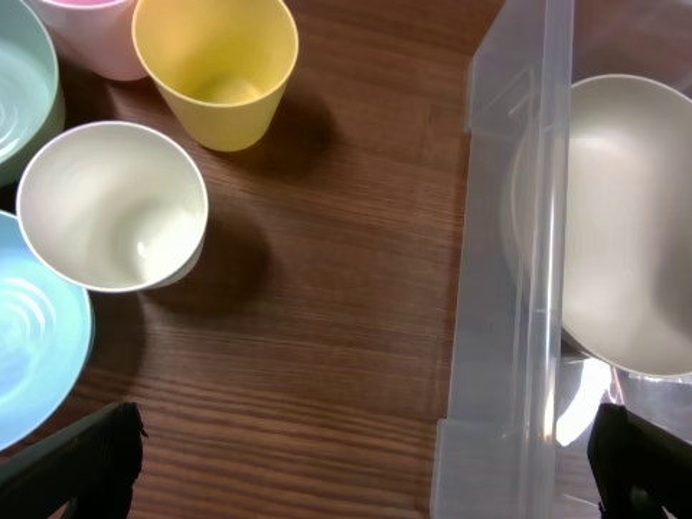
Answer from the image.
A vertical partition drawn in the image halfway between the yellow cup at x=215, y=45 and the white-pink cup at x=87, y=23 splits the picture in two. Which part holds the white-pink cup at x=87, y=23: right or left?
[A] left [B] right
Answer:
[A] left
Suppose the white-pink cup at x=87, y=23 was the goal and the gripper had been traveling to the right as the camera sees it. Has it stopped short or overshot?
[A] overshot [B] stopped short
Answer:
[A] overshot
